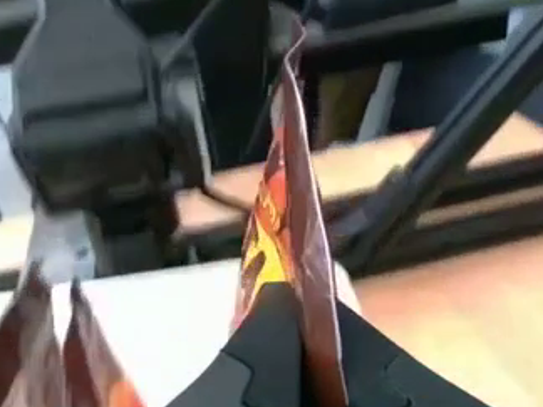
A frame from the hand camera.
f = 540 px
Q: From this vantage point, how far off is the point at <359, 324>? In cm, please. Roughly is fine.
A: 8 cm
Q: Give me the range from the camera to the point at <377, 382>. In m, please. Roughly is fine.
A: 0.07 m
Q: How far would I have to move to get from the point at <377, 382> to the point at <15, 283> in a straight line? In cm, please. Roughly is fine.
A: 34 cm
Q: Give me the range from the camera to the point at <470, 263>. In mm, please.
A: 347 mm
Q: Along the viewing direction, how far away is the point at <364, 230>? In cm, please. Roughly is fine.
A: 33 cm
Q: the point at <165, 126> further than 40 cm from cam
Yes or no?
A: no
